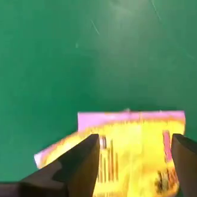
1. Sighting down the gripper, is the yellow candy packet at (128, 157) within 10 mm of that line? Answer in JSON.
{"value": false}
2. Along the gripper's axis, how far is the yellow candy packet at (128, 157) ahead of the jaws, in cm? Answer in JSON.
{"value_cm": 2.4}
